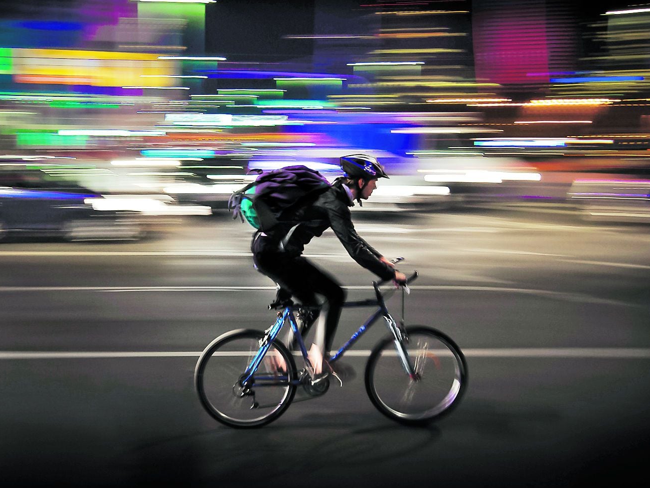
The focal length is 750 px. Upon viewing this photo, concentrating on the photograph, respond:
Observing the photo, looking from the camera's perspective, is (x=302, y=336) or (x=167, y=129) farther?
(x=167, y=129)

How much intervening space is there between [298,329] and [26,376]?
2418 millimetres

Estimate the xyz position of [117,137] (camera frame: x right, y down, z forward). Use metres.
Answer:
(-7.26, -3.73, 26.55)

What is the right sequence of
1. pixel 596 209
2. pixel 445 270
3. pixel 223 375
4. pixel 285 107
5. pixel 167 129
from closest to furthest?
1. pixel 223 375
2. pixel 445 270
3. pixel 596 209
4. pixel 167 129
5. pixel 285 107

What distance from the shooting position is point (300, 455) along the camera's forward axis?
13.5 ft

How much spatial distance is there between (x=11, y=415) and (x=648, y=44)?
55174 millimetres

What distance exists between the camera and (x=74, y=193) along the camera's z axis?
1436cm

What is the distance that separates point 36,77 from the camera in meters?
23.5

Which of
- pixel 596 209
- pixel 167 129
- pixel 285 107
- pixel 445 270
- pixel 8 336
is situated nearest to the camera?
pixel 8 336

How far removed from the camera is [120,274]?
432 inches

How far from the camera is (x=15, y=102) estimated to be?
64.1ft

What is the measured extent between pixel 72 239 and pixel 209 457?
11.5 metres

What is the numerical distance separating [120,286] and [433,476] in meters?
6.89

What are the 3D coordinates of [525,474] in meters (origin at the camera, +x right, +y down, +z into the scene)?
(1.04, 1.19, 3.87)

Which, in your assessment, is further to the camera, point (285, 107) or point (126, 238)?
point (285, 107)

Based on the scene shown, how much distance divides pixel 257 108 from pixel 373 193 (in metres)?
32.2

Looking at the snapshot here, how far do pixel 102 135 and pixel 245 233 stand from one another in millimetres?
9415

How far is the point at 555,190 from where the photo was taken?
32475mm

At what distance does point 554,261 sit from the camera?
40.4ft

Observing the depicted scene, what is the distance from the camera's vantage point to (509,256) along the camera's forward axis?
12.9 meters

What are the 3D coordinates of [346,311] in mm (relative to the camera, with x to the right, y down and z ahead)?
(238, 728, 8184)

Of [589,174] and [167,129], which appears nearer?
[589,174]

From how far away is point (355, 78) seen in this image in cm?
5640
